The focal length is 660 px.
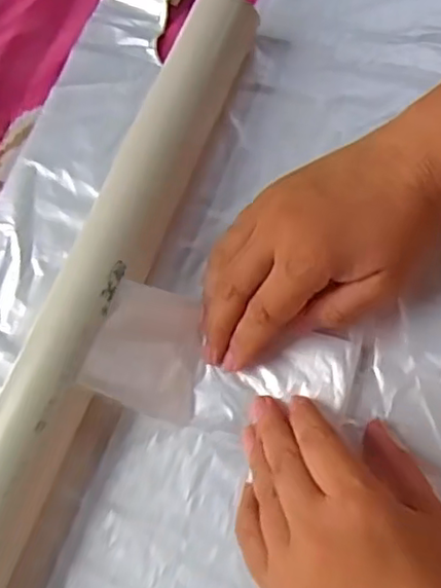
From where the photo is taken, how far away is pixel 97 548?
0.33 meters

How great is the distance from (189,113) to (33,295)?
0.13 meters

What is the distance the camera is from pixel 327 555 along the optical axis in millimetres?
252

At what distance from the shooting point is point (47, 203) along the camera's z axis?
0.38 meters

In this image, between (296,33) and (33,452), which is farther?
(296,33)

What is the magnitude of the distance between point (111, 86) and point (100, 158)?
0.05 m

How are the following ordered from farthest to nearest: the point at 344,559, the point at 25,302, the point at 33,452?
the point at 25,302, the point at 33,452, the point at 344,559

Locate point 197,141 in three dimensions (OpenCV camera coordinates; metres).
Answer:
(-0.012, -0.087, 0.369)

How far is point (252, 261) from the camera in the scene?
0.993 ft

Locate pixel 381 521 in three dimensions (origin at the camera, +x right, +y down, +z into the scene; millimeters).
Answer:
(61, 85, 251)

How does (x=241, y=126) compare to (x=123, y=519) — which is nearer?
(x=123, y=519)

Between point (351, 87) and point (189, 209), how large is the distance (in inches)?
4.64

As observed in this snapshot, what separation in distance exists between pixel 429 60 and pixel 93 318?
0.778 ft

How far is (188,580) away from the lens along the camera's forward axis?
1.033 ft

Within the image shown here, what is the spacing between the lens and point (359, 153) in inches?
11.96

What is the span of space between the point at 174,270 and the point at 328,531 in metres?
0.16

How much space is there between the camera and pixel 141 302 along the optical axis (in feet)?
1.07

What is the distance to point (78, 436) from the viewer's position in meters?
0.33

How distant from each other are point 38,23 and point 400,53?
0.22 m

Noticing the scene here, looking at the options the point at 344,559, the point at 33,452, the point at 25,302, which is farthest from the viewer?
the point at 25,302

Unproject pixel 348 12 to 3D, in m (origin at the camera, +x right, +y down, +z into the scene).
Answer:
(0.078, -0.172, 0.380)

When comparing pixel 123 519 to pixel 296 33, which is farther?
pixel 296 33

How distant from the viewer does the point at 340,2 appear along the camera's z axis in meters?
0.38
